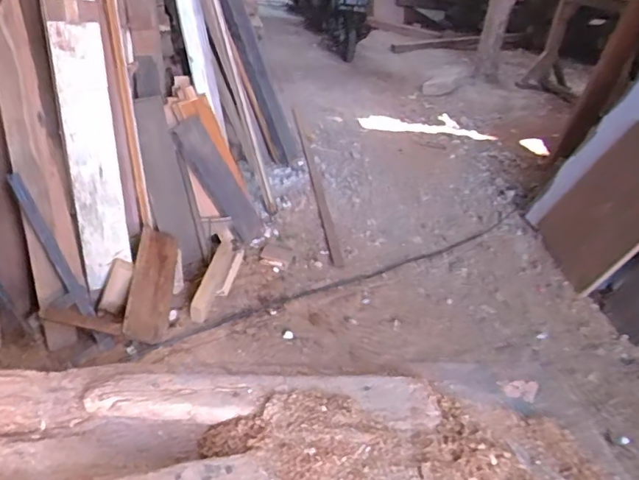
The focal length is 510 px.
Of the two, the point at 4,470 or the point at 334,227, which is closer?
the point at 4,470

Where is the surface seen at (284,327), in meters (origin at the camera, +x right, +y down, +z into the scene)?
(-0.100, 0.249, 1.463)

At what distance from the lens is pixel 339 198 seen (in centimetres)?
227.4

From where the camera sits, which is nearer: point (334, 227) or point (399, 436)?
point (399, 436)

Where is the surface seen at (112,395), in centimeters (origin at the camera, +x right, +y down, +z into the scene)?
(-15.3, 11.5, 37.9)

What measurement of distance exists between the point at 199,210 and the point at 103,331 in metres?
0.572

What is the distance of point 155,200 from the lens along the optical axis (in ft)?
5.498

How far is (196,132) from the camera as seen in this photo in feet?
5.605

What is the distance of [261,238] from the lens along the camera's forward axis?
6.045ft

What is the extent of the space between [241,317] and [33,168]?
2.196 ft

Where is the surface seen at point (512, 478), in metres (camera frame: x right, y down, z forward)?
(0.138, 0.171, 0.367)

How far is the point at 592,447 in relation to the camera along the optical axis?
1.306 ft

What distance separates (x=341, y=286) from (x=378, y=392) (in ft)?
4.269

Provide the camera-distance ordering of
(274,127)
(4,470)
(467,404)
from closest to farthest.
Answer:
(4,470), (467,404), (274,127)

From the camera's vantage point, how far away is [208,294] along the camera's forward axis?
1.516 metres

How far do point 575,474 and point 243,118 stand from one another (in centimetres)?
207.1

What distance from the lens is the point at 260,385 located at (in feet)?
1.310

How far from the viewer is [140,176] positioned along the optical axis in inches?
64.80

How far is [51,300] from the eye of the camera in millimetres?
1294

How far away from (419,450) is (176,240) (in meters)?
1.360

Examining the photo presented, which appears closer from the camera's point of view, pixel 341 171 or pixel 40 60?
pixel 40 60

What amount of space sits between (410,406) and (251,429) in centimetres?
12.2

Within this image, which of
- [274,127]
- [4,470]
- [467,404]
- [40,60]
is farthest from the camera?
[274,127]
